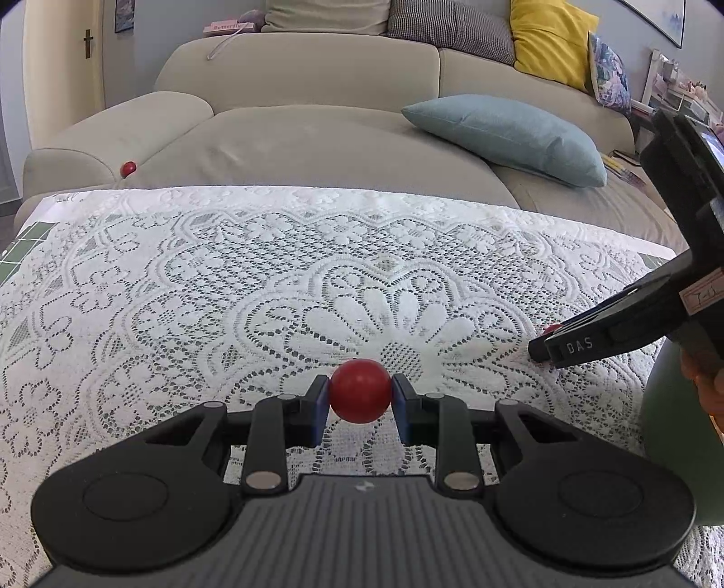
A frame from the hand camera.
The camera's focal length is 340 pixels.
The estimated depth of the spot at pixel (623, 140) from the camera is 103.9 cm.
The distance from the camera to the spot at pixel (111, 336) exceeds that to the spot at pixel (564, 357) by 4.5 cm.
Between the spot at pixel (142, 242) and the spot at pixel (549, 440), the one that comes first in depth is the spot at pixel (549, 440).
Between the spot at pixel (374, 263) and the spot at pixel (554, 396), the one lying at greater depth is the spot at pixel (374, 263).
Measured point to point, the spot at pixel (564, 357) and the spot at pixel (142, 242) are 38.3 cm apart.
